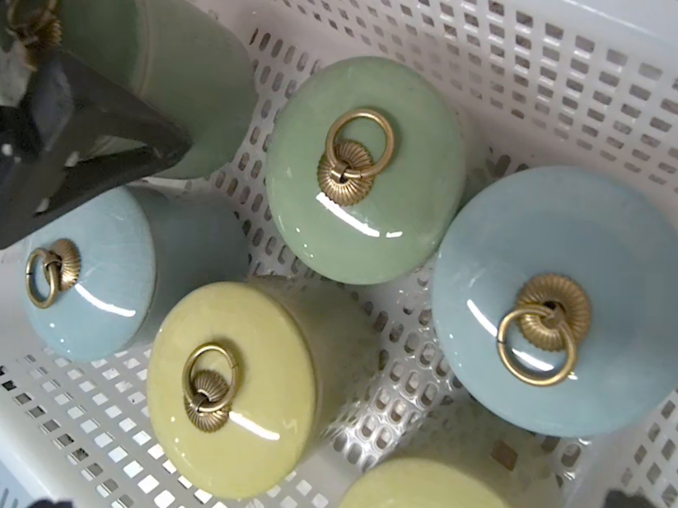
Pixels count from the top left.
* **Distance (the green tea canister at (x=154, y=53), the spot at (x=526, y=125)):** 16.3 cm
* **larger camera distance the green tea canister at (x=154, y=53) or the spot at (x=265, y=504):** The spot at (x=265, y=504)
* **direct distance the spot at (x=388, y=384)–the spot at (x=346, y=77):** 15.5 cm
* **the spot at (x=6, y=165) z-depth:** 15.7 cm
* **farther target (the spot at (x=388, y=384), the spot at (x=301, y=325)):** The spot at (x=388, y=384)
